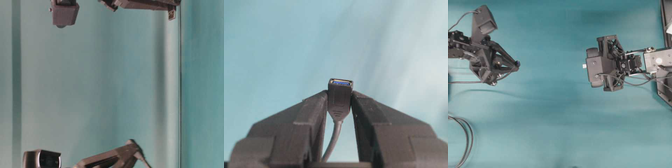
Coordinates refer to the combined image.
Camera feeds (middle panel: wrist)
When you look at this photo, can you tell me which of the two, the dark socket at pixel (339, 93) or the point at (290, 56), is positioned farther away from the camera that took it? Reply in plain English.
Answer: The point at (290, 56) is further away.
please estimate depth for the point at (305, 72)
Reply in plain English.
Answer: 33.7 cm, roughly.
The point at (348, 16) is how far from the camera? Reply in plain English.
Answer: Estimated at 37.1 cm.
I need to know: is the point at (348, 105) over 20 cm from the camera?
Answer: no
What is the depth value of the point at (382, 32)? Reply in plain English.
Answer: 39.6 cm or so.
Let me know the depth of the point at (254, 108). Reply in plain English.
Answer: Approximately 30.5 cm.
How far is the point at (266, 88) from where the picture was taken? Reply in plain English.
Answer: Roughly 31.3 cm.
